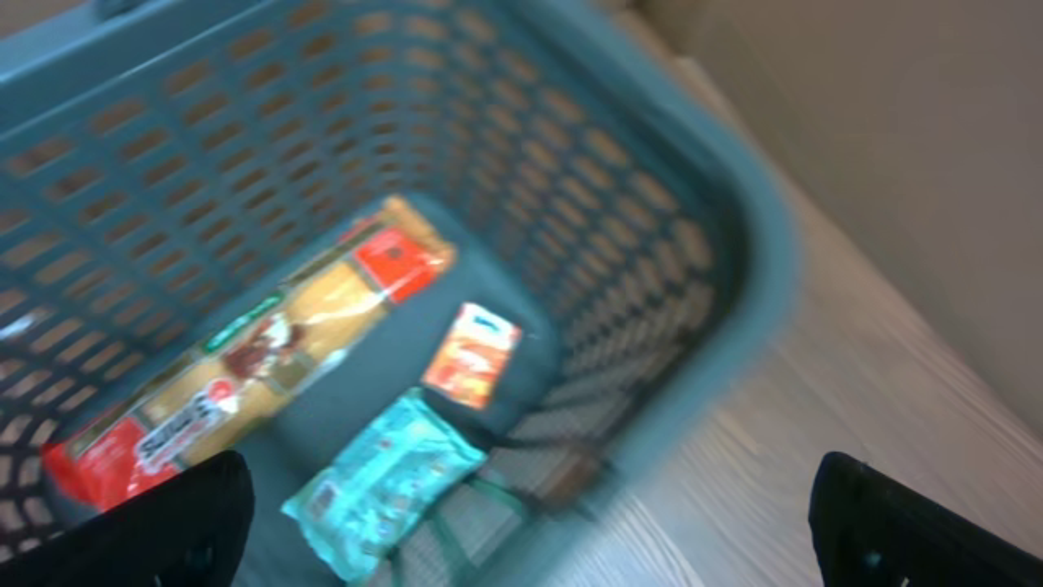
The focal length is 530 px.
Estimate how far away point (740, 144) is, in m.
0.250
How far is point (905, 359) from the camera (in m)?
0.549
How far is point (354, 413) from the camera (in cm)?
41.8
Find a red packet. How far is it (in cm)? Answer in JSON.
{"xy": [483, 336], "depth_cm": 42.8}
